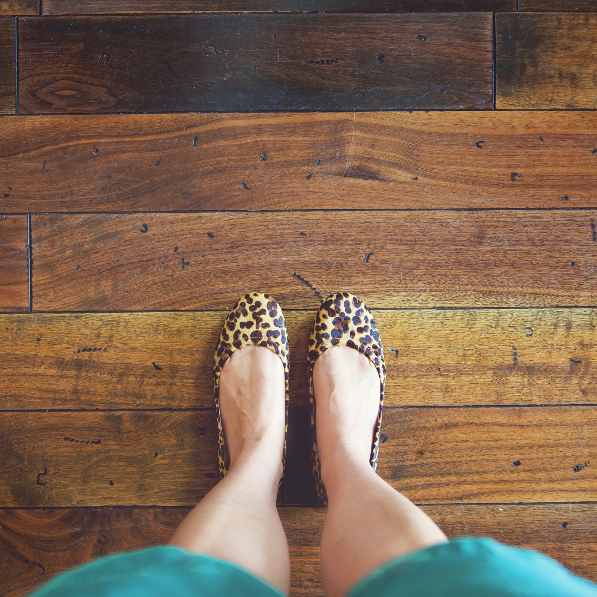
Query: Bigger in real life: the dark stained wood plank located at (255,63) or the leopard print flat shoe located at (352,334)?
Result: Probably the dark stained wood plank.
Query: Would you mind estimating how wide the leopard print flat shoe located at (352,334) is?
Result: Around 9.1 cm across.
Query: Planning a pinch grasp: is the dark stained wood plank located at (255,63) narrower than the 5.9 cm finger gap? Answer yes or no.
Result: No
